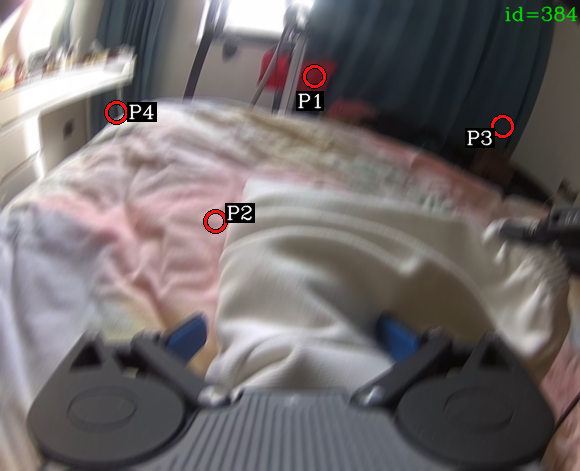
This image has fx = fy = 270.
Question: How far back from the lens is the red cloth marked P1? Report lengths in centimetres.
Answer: 106.8 cm.

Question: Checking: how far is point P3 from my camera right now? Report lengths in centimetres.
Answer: 138.5 cm.

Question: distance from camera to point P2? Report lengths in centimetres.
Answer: 26.8 cm.

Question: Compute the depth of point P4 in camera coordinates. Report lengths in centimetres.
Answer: 131.9 cm.

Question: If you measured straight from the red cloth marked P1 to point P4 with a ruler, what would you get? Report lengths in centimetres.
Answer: 129.1 cm.

